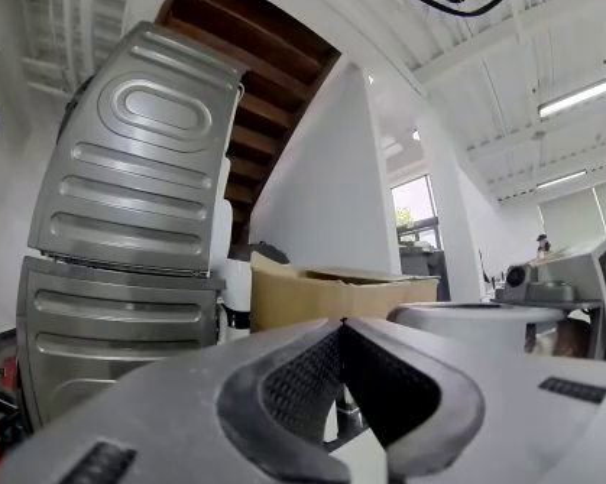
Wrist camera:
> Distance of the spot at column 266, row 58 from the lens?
Approx. 1.30 m
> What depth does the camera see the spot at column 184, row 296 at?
Approx. 0.56 m
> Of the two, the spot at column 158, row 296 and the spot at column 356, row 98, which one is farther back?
The spot at column 356, row 98
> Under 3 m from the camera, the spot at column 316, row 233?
Yes
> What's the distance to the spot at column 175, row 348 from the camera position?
Approx. 0.52 m
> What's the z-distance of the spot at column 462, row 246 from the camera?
Approx. 1.44 m
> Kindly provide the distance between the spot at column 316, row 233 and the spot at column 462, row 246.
Approx. 1.15 m
